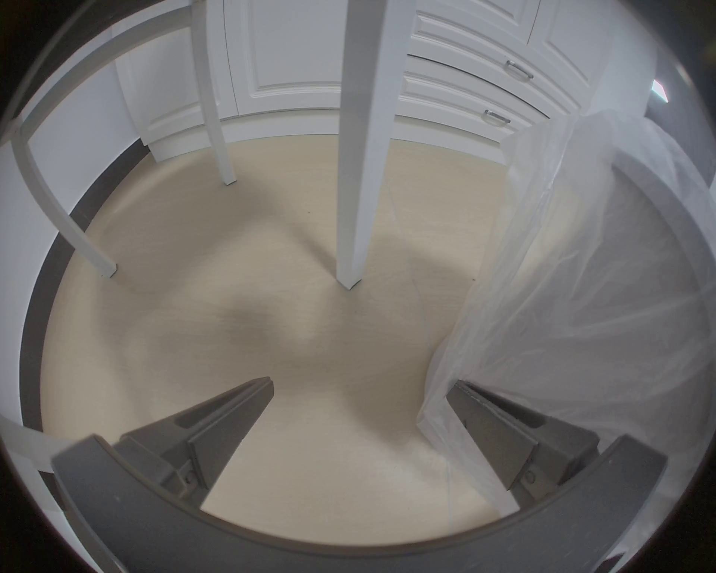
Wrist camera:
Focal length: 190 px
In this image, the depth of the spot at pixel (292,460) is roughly 15.3 cm.
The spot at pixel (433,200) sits 37.4 cm from the camera.
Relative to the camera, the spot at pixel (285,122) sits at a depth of 45.0 cm.
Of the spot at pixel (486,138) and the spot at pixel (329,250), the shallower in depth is the spot at pixel (329,250).
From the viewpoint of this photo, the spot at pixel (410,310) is 24.7 cm away.
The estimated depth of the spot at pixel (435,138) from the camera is 51.8 cm.
